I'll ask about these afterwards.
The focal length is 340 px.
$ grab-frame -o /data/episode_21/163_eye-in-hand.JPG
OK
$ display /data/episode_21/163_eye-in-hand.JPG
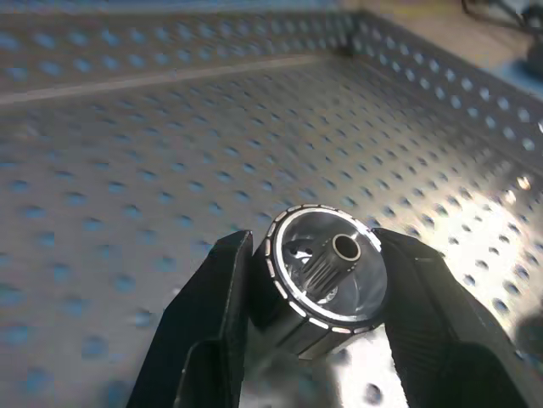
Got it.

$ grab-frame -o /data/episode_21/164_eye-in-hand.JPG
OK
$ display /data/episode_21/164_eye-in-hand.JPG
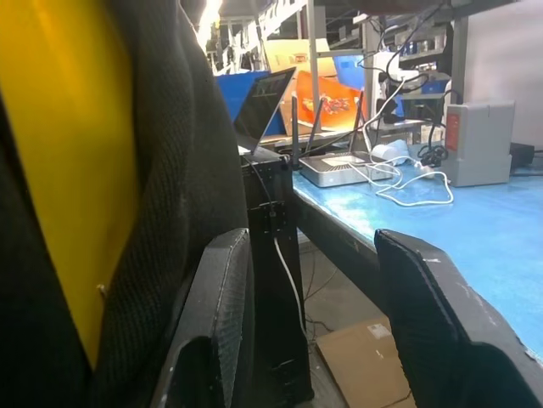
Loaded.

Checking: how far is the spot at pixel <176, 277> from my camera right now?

7.3 centimetres

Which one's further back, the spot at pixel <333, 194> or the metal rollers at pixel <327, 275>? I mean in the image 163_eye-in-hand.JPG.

the spot at pixel <333, 194>

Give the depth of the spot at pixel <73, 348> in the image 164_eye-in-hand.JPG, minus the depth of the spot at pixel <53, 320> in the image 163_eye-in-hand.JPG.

-3.6 centimetres

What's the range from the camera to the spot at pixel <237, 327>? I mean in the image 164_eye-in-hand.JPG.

7.2 centimetres

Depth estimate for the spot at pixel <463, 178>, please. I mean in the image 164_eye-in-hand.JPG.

74.2 centimetres

